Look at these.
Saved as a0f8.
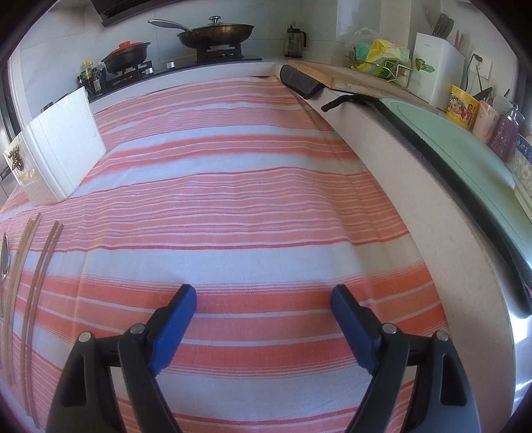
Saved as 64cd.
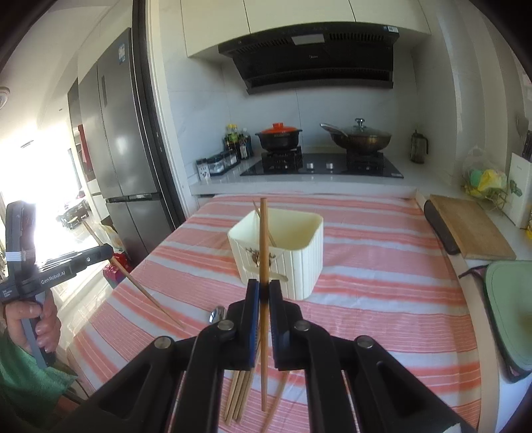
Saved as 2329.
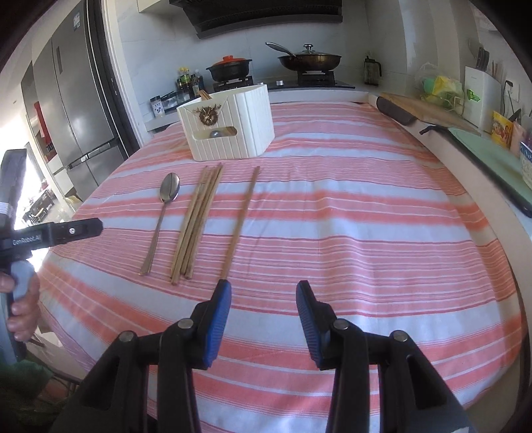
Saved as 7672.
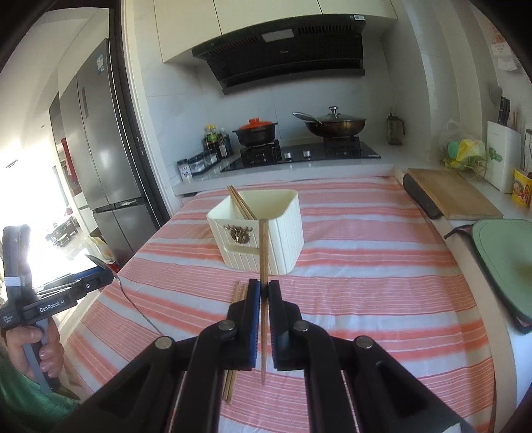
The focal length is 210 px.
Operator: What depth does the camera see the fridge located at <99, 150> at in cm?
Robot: 88cm
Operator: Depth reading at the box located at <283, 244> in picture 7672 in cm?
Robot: 35cm
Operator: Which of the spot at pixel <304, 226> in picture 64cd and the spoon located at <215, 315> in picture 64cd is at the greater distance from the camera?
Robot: the spot at pixel <304, 226> in picture 64cd
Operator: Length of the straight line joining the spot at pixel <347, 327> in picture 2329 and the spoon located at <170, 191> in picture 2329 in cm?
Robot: 31cm
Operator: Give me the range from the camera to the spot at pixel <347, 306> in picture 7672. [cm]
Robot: 29cm
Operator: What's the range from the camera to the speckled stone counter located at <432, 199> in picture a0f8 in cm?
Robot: 10cm
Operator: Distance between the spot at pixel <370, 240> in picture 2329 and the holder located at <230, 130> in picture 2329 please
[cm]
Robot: 29cm
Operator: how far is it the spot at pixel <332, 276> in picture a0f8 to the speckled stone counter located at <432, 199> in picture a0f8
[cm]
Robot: 9cm
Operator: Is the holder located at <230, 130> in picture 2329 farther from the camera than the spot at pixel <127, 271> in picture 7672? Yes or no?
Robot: no
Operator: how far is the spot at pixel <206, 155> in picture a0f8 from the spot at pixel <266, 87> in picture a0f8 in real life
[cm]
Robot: 35cm
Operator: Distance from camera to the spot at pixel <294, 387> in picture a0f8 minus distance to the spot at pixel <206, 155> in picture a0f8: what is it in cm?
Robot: -12cm
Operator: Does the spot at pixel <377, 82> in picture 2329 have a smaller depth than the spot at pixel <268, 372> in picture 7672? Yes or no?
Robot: no
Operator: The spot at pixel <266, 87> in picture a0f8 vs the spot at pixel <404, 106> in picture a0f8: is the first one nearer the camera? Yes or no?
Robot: no
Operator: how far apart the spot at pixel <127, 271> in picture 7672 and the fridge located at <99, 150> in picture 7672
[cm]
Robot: 94cm
